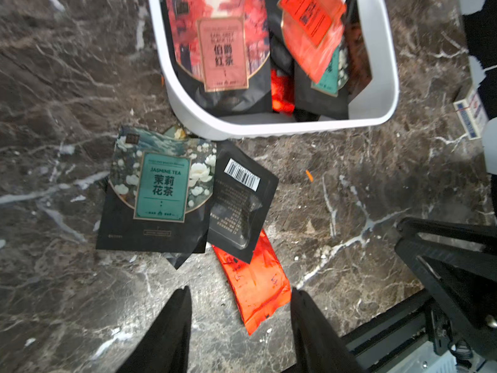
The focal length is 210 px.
is the black barcode sachet over 2.8 centimeters off the gripper axis? True or false? false
The gripper should line up with the green sachet at (156,186); which way should it move sideways? left
In the image, does the orange sachet at (254,284) appear up or down from the green sachet at (156,186)? down
Using the green sachet at (156,186) as the anchor, say whether the orange sachet at (254,284) is right or left of it in the image. right
